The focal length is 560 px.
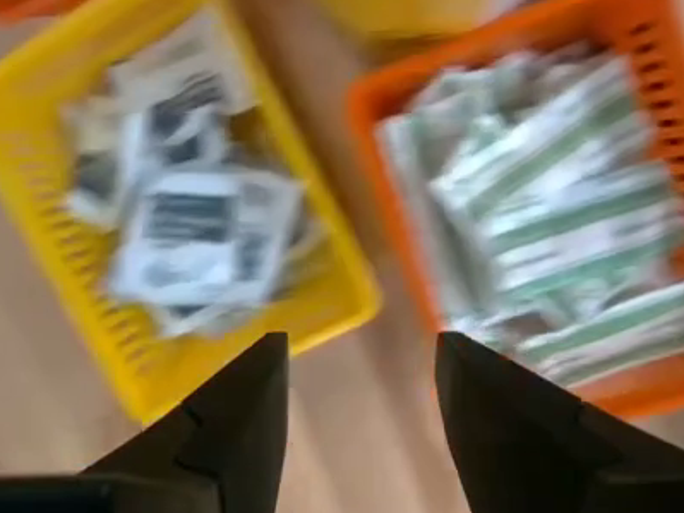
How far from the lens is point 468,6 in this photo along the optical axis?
6.65 inches

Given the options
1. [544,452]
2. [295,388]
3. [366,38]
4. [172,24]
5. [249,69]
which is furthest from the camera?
[295,388]

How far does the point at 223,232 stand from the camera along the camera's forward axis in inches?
9.00

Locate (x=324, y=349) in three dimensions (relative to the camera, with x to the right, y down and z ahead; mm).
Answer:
(-9, 46, 274)

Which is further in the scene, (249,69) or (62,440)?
(62,440)

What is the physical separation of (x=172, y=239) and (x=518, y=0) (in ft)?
0.516

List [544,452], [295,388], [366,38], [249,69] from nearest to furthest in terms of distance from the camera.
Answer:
[544,452] → [249,69] → [366,38] → [295,388]

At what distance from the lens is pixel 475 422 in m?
0.086

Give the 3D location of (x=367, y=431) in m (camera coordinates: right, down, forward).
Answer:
(0.012, 0.088, 0.280)

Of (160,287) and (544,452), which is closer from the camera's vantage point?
(544,452)

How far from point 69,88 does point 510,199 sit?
0.621ft

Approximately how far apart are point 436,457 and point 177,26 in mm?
232

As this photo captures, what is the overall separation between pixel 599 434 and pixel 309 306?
177 millimetres

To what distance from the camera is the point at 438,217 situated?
0.210 m

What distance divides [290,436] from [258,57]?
18.6 centimetres

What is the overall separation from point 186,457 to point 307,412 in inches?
9.01

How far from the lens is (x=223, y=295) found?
0.226 metres

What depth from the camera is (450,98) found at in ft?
0.683

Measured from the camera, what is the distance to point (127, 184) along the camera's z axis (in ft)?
0.748

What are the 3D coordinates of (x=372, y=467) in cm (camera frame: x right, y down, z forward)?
(1.5, 10.8, 28.4)

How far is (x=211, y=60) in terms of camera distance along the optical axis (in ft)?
0.722

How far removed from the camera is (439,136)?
8.17 inches
